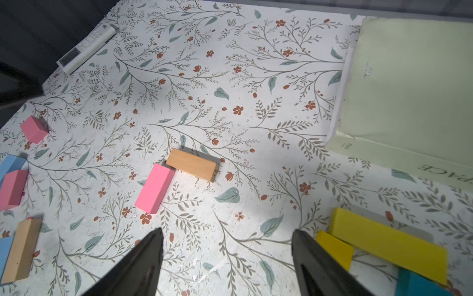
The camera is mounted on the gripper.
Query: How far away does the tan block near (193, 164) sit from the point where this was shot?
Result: Roughly 23.4 cm.
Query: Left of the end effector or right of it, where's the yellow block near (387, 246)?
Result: The yellow block near (387, 246)? right.
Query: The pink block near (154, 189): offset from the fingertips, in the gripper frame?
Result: In the gripper's own frame, the offset from the fingertips to the pink block near (154, 189) is 10.5 cm to the left, 6.6 cm down and 11.8 cm forward.
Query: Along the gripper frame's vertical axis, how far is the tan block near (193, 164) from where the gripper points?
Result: The up/down move of the end effector in its own frame that lines it up with the tan block near (193, 164) is 3.9 cm down.
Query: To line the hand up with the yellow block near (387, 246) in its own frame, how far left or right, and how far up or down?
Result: Move 15.1 cm to the right and 6.3 cm down.
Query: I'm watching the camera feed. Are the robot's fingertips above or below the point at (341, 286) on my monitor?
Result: The robot's fingertips appear above the point at (341, 286) in the image.
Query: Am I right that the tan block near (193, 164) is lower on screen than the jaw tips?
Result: No.
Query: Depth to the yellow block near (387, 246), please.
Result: 15.8 cm.
